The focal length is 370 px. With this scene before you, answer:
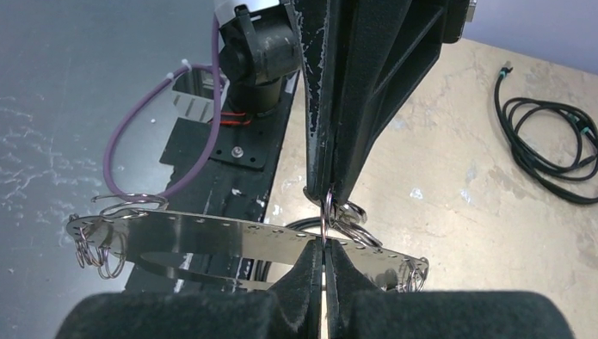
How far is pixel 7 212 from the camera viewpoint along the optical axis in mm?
387

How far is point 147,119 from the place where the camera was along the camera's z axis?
1.516ft

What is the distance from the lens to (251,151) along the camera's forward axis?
457mm

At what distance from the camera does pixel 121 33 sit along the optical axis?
52.4cm

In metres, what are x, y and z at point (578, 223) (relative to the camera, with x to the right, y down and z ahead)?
(0.384, 0.074, 0.479)

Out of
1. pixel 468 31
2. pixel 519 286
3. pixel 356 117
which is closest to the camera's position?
pixel 356 117

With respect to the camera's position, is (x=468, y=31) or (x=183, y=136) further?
(x=468, y=31)

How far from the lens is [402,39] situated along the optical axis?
12.8 centimetres

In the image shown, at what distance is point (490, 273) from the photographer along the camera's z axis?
16.81 inches

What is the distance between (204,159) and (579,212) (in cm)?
50.2

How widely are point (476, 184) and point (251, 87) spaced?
320mm

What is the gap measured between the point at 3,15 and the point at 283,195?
434 mm

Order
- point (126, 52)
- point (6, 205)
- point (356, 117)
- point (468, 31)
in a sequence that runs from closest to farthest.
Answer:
1. point (356, 117)
2. point (6, 205)
3. point (126, 52)
4. point (468, 31)

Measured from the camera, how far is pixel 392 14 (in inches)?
4.05

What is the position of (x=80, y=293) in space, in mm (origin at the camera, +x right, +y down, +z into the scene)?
(-201, 115, 359)

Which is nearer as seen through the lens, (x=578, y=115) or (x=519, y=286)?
(x=519, y=286)

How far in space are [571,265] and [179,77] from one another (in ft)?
1.84

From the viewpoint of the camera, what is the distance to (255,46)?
1.192ft

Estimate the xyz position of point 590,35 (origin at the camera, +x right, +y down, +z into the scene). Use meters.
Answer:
(0.519, -0.239, 0.616)

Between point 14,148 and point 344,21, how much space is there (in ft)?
1.45

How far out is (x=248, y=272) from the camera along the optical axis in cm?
38.5

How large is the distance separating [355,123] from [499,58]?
637mm

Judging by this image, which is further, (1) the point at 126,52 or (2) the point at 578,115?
(2) the point at 578,115
